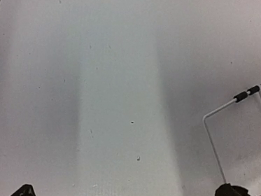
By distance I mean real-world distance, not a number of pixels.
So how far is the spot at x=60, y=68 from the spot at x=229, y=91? about 248mm
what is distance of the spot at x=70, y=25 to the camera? about 288mm
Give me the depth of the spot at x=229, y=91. about 345mm
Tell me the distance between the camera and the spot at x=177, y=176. about 282mm
